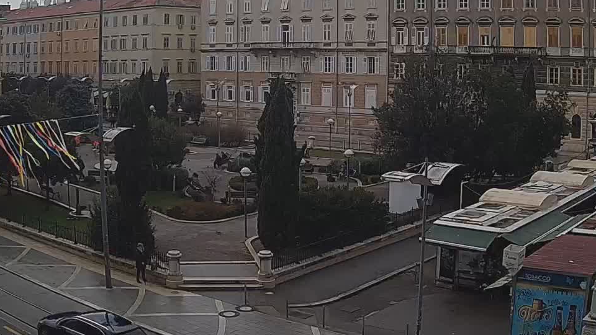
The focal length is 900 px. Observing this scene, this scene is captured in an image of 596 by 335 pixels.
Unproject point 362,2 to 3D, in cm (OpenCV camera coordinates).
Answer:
(548, -1398, 7505)

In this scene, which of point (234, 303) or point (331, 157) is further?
point (331, 157)

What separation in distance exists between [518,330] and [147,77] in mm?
54512

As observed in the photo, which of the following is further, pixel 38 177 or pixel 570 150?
pixel 570 150

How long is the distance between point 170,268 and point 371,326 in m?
8.46

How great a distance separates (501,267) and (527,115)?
20.6 meters

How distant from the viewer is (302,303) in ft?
101

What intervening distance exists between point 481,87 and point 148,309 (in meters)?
26.6

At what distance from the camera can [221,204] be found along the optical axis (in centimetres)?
4715

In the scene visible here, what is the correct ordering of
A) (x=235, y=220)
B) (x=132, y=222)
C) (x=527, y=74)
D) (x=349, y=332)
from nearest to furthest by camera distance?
(x=349, y=332) < (x=132, y=222) < (x=235, y=220) < (x=527, y=74)

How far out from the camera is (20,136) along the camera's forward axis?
142 ft

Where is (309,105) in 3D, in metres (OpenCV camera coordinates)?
(1.03, -5.54, 79.25)

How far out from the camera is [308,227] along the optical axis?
36757 mm

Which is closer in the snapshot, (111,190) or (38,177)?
(111,190)

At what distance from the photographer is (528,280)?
24.1 meters

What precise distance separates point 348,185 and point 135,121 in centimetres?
1497

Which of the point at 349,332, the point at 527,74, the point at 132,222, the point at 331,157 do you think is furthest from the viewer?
the point at 331,157

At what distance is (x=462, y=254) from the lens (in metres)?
32.0

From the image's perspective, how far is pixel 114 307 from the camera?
3019 centimetres

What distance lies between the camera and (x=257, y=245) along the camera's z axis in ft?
123

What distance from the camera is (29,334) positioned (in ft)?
88.7

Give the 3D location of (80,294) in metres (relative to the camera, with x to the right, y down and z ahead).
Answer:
(-7.60, 4.43, 31.89)

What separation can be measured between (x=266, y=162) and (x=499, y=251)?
988 centimetres
